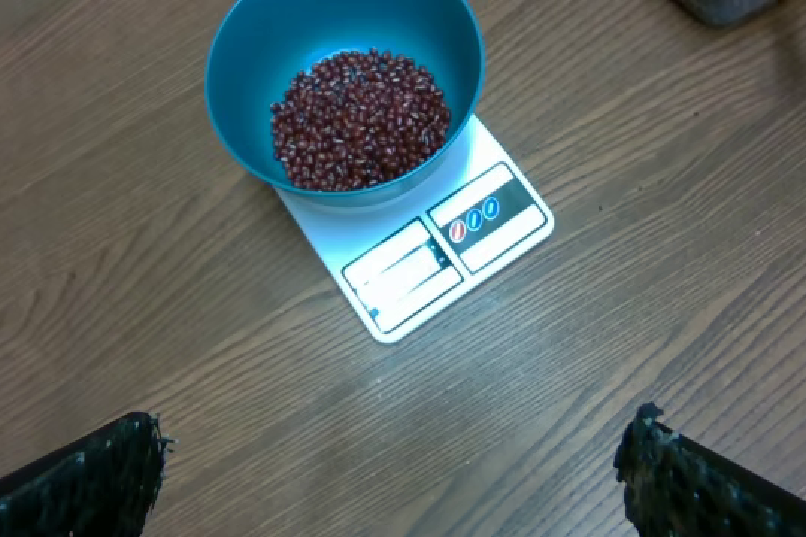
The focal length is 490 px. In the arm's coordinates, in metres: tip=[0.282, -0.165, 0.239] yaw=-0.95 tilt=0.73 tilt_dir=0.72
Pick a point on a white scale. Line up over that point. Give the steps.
White scale: at (414, 248)
Where the gripper would land: (426, 414)
Gap right in the image: about -0.008 m
Gap up in the image: about 0.113 m
Image right, in the arm's axes = (cos(yaw), sin(yaw)) = (cos(-0.95), sin(-0.95)) = (0.582, -0.813)
Image up, in the arm's axes = (-sin(yaw), cos(yaw)) = (0.813, 0.582)
Move = gap right * image right + gap up * image up = -0.008 * (0.582, -0.813) + 0.113 * (0.813, 0.582) = (0.087, 0.072) m
Target = tip + move = (0.282, -0.165) + (0.087, 0.072) = (0.369, -0.093) m
Distance to move = sqrt(0.087^2 + 0.072^2) = 0.113 m
Already lined up (within 0.02 m)? 0.113 >= 0.02, so no
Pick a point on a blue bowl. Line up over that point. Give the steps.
Blue bowl: at (278, 35)
Where the gripper would land: (426, 414)
Gap right in the image: about -0.099 m
Gap up in the image: about 0.252 m
Image right, in the arm's axes = (cos(yaw), sin(yaw)) = (cos(-0.95), sin(-0.95)) = (0.582, -0.813)
Image up, in the arm's axes = (-sin(yaw), cos(yaw)) = (0.813, 0.582)
Move = gap right * image right + gap up * image up = -0.099 * (0.582, -0.813) + 0.252 * (0.813, 0.582) = (0.147, 0.227) m
Target = tip + move = (0.282, -0.165) + (0.147, 0.227) = (0.429, 0.062) m
Distance to move = sqrt(0.147^2 + 0.227^2) = 0.270 m
Already lined up (within 0.02 m)? 0.270 >= 0.02, so no
